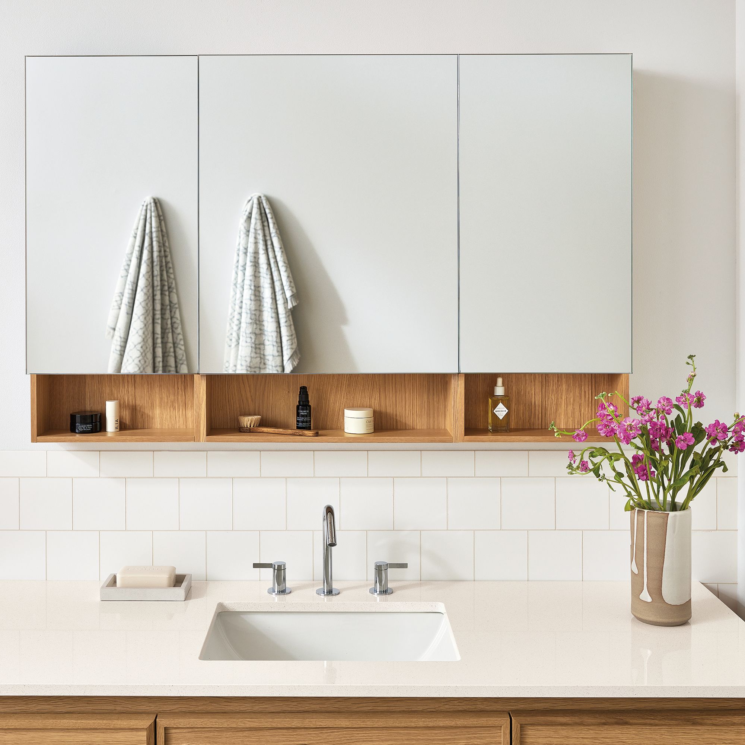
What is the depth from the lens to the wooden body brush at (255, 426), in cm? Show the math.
Opposite edges: (239, 426), (318, 431)
Real span across the view ≈ 19.6 cm
Span in the image = √((318 - 239)² + (431 - 426)²) = 79 px
Focal length ≈ 750 px
Depth = focal length × real span / span in the image = 750 × 19.6 / 79 = 186.1 cm
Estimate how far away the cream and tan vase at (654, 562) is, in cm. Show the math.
Opposite edges: (659, 511), (659, 625)
Real span across the view ≈ 24.3 cm
Span in the image = 625 - 511 = 114 px
Depth = focal length × real span / span in the image = 750 × 24.3 / 114 = 159.9 cm
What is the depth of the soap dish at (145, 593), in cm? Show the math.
Opposite edges: (100, 588), (191, 587)
Real span across the view ≈ 21.5 cm
Span in the image = √((191 - 100)² + (588 - 587)²) = 91 px
Depth = focal length × real span / span in the image = 750 × 21.5 / 91 = 177.2 cm
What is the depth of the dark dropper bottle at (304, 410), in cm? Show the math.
Opposite edges: (304, 386), (303, 429)
Real span across the view ≈ 10.8 cm
Span in the image = √((304 - 303)² + (429 - 386)²) = 43 px
Depth = focal length × real span / span in the image = 750 × 10.8 / 43 = 188.4 cm
